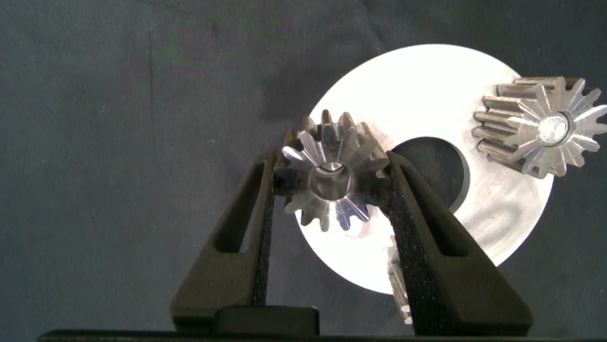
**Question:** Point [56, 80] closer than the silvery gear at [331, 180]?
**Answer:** no

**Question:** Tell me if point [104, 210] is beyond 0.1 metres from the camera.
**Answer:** yes

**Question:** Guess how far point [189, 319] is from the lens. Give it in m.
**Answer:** I'd say 0.064 metres.

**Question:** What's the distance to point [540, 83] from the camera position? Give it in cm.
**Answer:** That's 12.7 centimetres.

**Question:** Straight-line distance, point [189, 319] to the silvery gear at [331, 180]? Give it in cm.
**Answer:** Estimated: 6.9 centimetres.

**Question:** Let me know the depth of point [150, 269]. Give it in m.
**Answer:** Somewhere near 0.186 metres.

